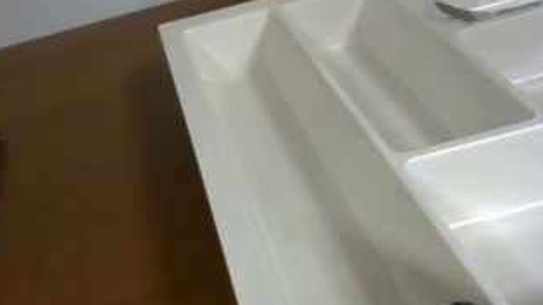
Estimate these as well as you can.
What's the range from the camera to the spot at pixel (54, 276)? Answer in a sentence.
As far as I can tell, the spot at pixel (54, 276) is 318 mm from the camera.
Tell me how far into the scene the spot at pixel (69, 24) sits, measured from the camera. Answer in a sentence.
In camera coordinates, the spot at pixel (69, 24) has a depth of 586 mm.
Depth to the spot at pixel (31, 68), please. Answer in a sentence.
Seen from the camera, the spot at pixel (31, 68) lies at a depth of 527 mm.
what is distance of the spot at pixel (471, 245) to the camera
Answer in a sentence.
The spot at pixel (471, 245) appears at a camera distance of 312 mm.
